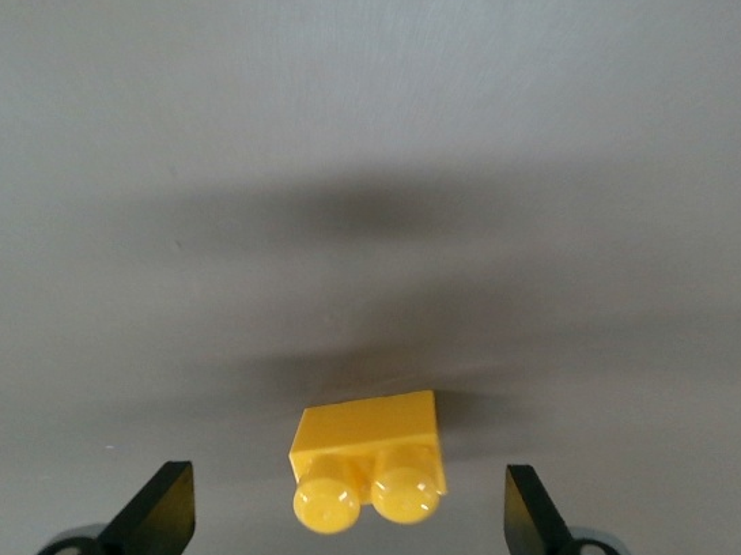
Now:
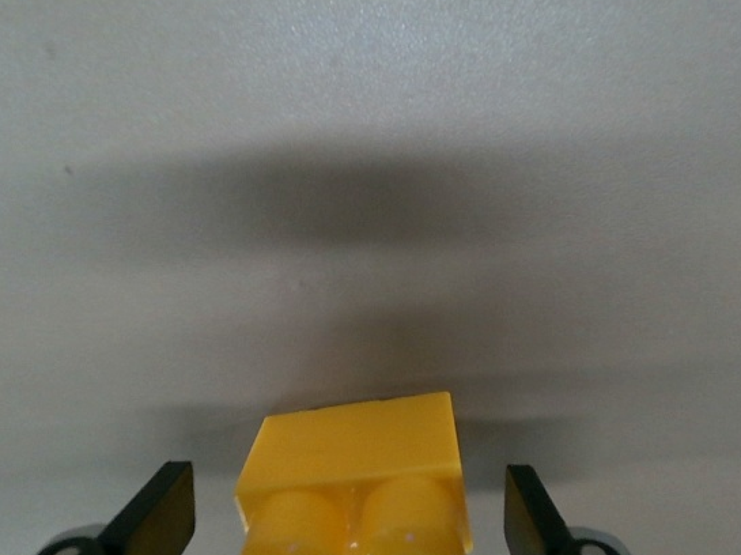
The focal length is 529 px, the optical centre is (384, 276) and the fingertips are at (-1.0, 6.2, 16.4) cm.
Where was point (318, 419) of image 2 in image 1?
[342, 409]
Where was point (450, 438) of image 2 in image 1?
[431, 419]
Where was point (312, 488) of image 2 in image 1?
[340, 452]
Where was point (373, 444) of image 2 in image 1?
[380, 425]
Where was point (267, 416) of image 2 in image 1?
[307, 407]
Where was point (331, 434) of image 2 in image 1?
[351, 421]
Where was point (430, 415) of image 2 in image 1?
[418, 405]
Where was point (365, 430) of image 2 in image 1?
[375, 417]
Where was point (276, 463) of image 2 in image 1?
[315, 436]
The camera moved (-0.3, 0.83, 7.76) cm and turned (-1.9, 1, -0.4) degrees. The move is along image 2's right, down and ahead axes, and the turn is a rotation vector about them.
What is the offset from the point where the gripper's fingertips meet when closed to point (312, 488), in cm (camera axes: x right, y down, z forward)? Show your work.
Match in image 1: (340, 452)
Lens distortion: small
Corrected for the turn = (340, 452) rotated by (1.9, -1, 0.4) degrees = (330, 433)
Shift in y = 433 - 488 = -55 px
Pixels from centre = 433 - 276 = 157 px
Depth = (focal length * move down - pixels from centre * move ahead) / shift = (529 * 0.83 - 157 * 7.76) / (-55) = (439.07 - 1218.32) / (-55) = -779.25 / (-55) = 14.2 cm
Right of the camera = (x - centre x) * depth / focal length = (312 - 384) * 14.2 / 529 = -1.9 cm
Down from the camera = (y - centre y) * depth / focal length = (488 - 276) * 14.2 / 529 = 5.7 cm
Offset = (right, down, depth) - fingertips = (-1.9, 5.7, 14.2) - (-1.0, 6.2, 16.4) = (-0.9, -0.5, -2.2) cm
Between the fingers? yes
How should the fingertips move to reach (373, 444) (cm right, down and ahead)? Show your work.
Match in image 1: (380, 425)
Lens distortion: small
Corrected for the turn = (380, 425) rotated by (1.9, -1, 0.4) degrees = (370, 406)
Shift in y = 406 - 444 = -38 px
Pixels from centre = 406 - 276 = 130 px
Depth = (focal length * move down - pixels from centre * move ahead) / shift = (529 * 0.83 - 130 * 7.76) / (-38) = (439.07 - 1008.8) / (-38) = -569.73 / (-38) = 15.0 cm
Right of the camera = (x - centre x) * depth / focal length = (373 - 384) * 15.0 / 529 = -0.3 cm
Down from the camera = (y - centre y) * depth / focal length = (444 - 276) * 15.0 / 529 = 4.8 cm
Offset = (right, down, depth) - fingertips = (-0.3, 4.8, 15.0) - (-1.0, 6.2, 16.4) = (0.7, -1.4, -1.4) cm
Between the fingers? maybe
